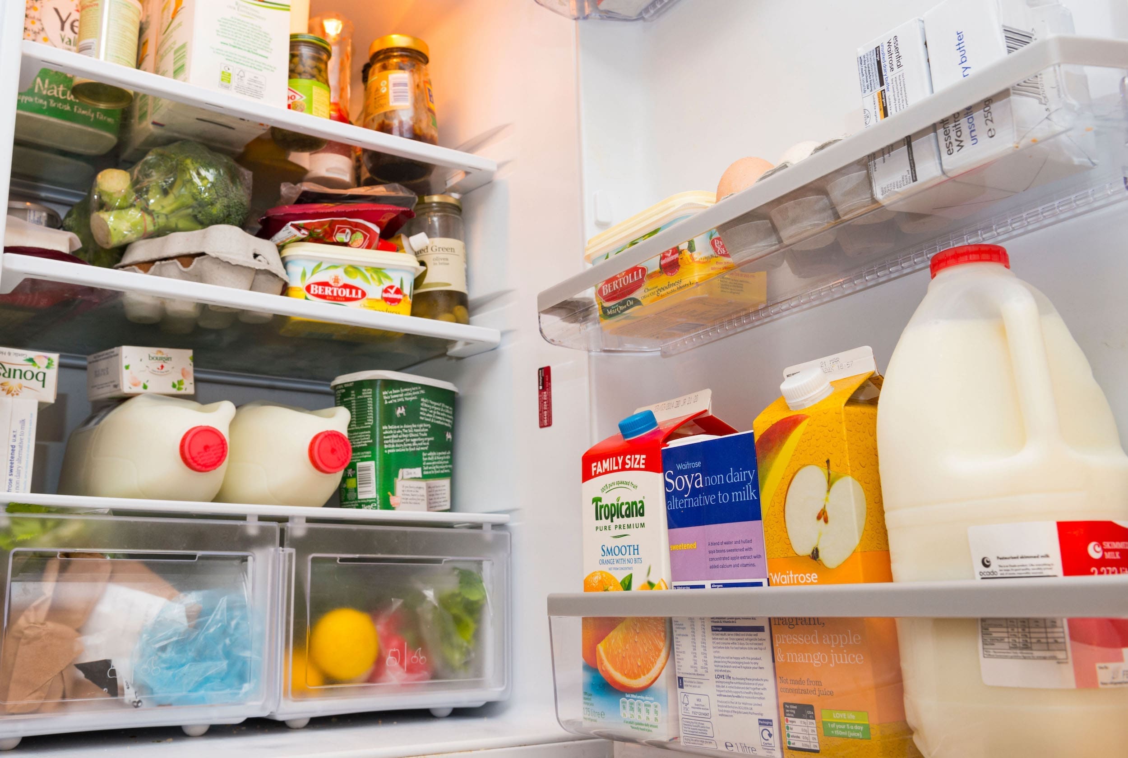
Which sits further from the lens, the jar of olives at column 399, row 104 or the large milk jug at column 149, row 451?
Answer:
the jar of olives
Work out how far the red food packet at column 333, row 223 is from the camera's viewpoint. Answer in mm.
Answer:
roughly 1434 mm
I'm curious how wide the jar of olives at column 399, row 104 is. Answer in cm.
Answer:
roughly 7.6 cm
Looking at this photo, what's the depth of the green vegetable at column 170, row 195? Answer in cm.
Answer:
roughly 136.9 cm
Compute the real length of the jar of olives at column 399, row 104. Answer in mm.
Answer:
roughly 163 mm
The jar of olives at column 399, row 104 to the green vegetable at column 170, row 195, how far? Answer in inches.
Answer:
roughly 11.3 in
